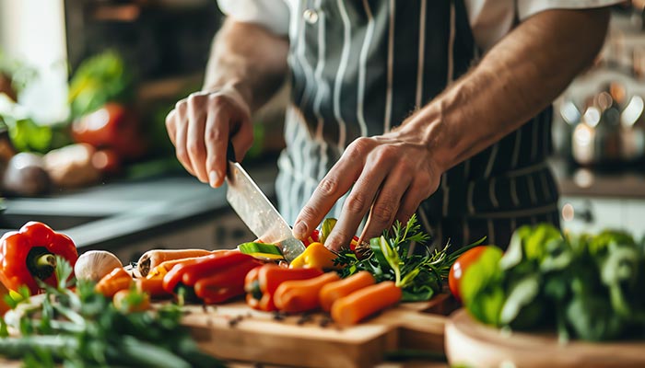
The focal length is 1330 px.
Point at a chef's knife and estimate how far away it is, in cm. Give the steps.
Position in the image: (258, 210)
Edges: (227, 150), (294, 258)
Apparent span = √((294 - 227)² + (258 - 150)²) = 127 px
True span ≈ 16.7 cm
Distance from the camera = focal length × true span / apparent span = 1330 × 16.7 / 127 = 174.9 cm
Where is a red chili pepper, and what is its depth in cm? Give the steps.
Position in the image: (200, 269)
Edges: (163, 281), (251, 256)
Apparent span = √((251 - 163)² + (281 - 256)²) = 91 px
True span ≈ 10.1 cm
Distance from the camera = focal length × true span / apparent span = 1330 × 10.1 / 91 = 147.6 cm
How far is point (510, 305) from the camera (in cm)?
124.3
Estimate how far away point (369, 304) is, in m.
1.379
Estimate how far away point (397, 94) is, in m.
2.003
